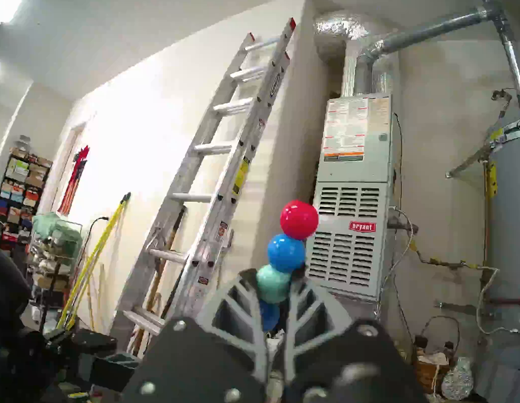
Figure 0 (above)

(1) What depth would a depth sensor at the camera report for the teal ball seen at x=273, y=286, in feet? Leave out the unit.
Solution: 0.3
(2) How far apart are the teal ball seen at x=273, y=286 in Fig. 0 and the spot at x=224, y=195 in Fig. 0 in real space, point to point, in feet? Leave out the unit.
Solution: 3.4
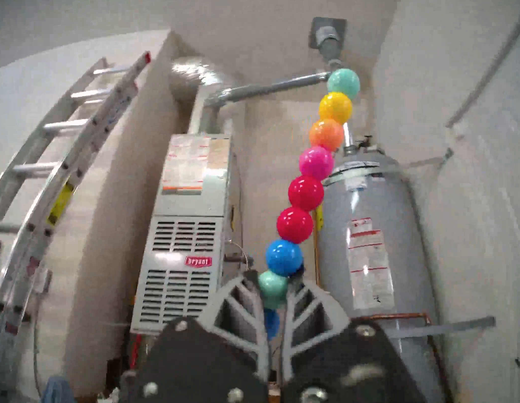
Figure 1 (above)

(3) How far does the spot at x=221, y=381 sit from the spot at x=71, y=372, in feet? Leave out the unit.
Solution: 4.3
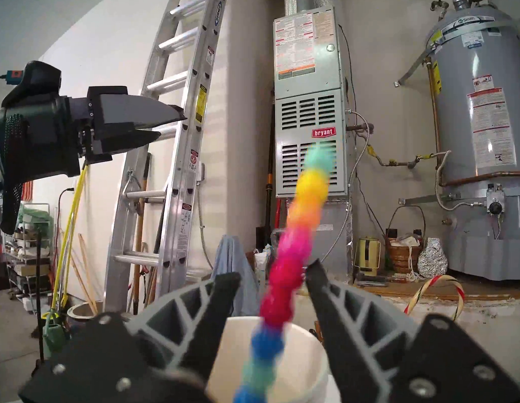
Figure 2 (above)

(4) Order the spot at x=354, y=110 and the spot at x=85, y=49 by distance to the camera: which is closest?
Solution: spot at x=354, y=110
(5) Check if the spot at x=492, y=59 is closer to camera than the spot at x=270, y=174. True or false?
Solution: true
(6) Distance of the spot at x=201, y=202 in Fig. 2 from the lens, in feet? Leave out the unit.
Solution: 4.7
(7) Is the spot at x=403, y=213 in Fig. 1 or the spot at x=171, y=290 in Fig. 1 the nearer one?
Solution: spot at x=171, y=290 in Fig. 1
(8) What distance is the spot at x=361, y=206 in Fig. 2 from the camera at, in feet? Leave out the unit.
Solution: 5.7
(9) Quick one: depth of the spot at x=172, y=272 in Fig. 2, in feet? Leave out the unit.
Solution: 3.3
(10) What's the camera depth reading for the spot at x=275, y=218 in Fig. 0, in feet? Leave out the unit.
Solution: 4.8
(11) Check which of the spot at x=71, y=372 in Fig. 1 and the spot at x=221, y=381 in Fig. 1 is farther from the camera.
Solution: spot at x=71, y=372 in Fig. 1
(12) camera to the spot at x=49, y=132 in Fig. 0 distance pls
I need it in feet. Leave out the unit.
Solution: 12.4
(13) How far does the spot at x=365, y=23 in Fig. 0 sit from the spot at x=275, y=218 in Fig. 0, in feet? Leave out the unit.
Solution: 5.2
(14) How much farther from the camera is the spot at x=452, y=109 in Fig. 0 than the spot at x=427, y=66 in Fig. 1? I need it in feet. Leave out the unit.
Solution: 0.9
